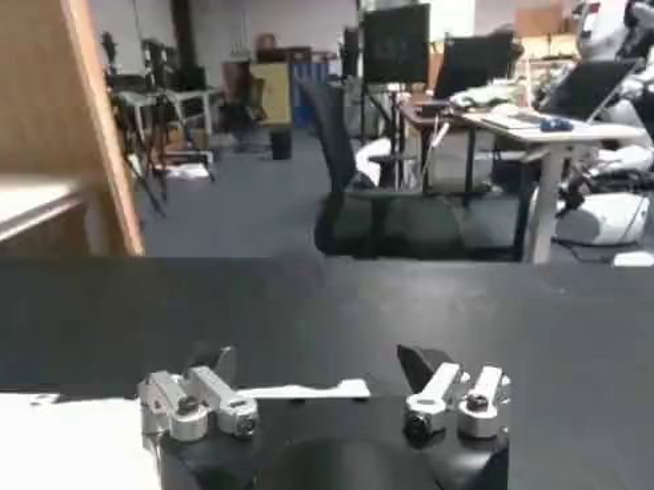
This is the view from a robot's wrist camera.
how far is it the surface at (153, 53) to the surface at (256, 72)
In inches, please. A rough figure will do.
Approximately 125 inches.
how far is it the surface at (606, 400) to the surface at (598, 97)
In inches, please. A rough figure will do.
Approximately 62 inches.
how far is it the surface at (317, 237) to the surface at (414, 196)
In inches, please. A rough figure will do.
Approximately 17 inches.
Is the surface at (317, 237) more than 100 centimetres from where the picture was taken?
Yes.
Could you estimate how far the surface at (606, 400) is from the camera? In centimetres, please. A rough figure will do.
33 centimetres, roughly.
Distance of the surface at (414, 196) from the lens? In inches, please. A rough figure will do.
It's roughly 60 inches from the lens.
